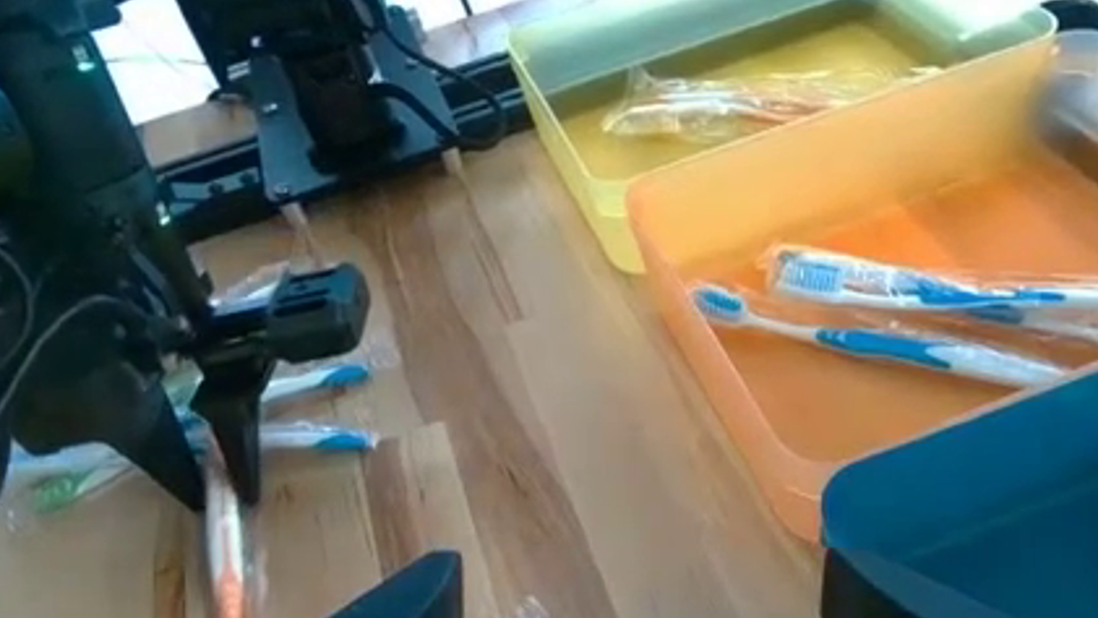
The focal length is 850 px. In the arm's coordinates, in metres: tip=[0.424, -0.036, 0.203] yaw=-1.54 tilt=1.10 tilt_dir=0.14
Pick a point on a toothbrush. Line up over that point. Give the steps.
Toothbrush: pixel (817, 277)
Spot straight below the gripper: below the image
Offset right in the image ≈ 0.067 m
Offset up in the image ≈ 0.260 m
Image right, in the arm's axes = (cos(yaw), sin(yaw)) = (cos(-1.54), sin(-1.54)) = (0.031, -1.000)
Image up, in the arm's axes = (-sin(yaw), cos(yaw)) = (1.000, 0.031)
Move = offset right · image right + offset up · image up = 0.067 · (0.031, -1.000) + 0.260 · (1.000, 0.031) = (0.262, -0.059) m
Goal = tip + move = (0.424, -0.036) + (0.262, -0.059) = (0.686, -0.095) m
Length of the move = √(0.262² + (-0.059)²) = 0.269 m
Lined up already (within 0.02 m)? 0.269 ≥ 0.02, so no
